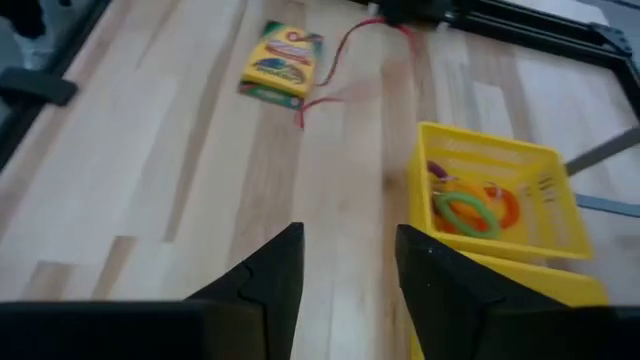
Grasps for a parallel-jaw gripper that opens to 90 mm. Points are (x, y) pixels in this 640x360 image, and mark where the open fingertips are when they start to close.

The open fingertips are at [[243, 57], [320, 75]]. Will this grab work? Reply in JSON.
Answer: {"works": true}

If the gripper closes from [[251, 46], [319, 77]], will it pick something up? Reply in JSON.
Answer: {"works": true}

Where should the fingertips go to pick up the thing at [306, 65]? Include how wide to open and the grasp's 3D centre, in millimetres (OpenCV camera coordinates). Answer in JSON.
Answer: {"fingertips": [[247, 47], [322, 70]], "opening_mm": 90, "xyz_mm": [-41, -142, 376]}

